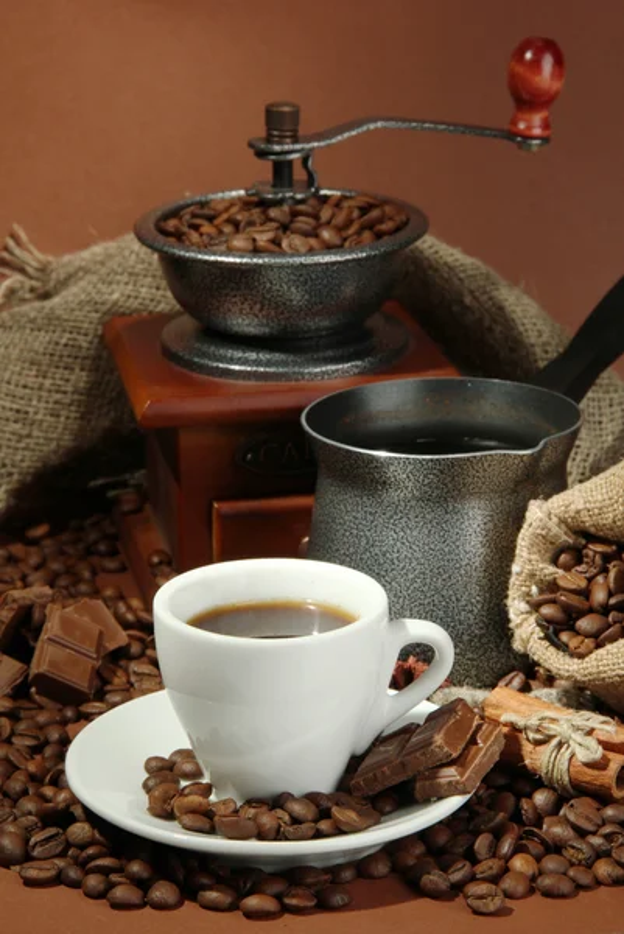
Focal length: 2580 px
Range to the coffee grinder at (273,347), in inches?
About 37.1 inches.
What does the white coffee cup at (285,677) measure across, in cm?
I'd estimate 8.3 centimetres.
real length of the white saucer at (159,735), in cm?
I'd put the white saucer at (159,735) at 11.5 centimetres.
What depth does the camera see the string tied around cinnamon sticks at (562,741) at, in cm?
78.6 centimetres.
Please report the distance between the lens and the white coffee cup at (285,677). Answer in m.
That's 0.734 metres.
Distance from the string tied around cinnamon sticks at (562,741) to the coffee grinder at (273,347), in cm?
They're about 22.1 centimetres apart.
